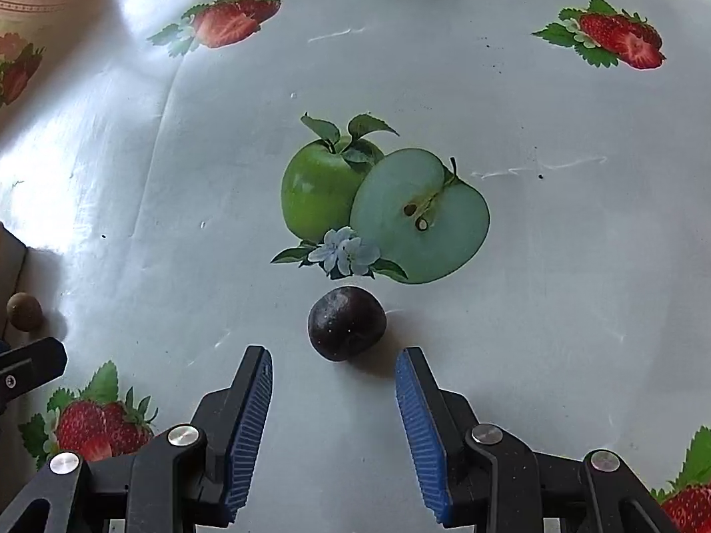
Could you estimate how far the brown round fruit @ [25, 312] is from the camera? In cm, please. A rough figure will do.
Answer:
about 18 cm
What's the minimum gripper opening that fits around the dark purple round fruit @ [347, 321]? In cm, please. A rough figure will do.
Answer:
about 3 cm
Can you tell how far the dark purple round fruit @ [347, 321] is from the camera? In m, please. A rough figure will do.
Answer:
about 0.14 m
